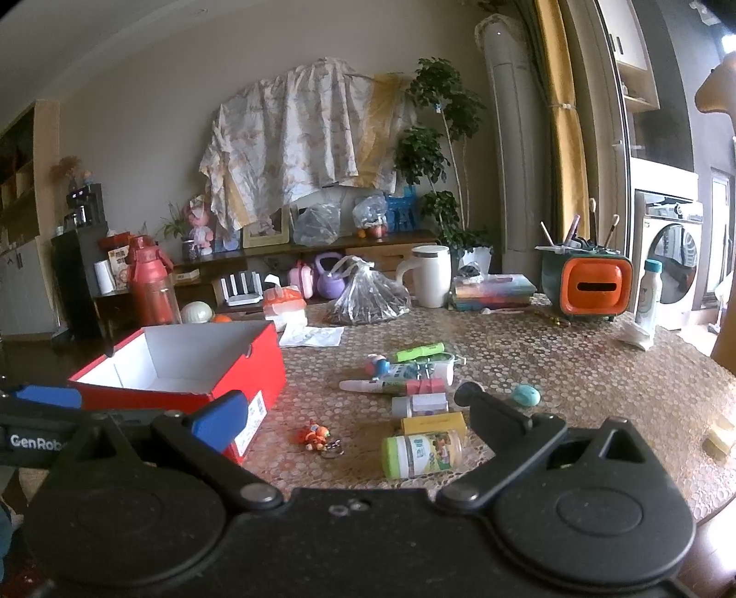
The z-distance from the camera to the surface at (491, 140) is 1.704 meters.
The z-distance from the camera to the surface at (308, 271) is 1.943 meters.
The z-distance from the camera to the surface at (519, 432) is 0.086 meters.
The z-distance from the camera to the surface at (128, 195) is 2.094 meters.
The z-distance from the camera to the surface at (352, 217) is 2.023 meters.
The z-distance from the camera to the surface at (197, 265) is 2.029 meters.
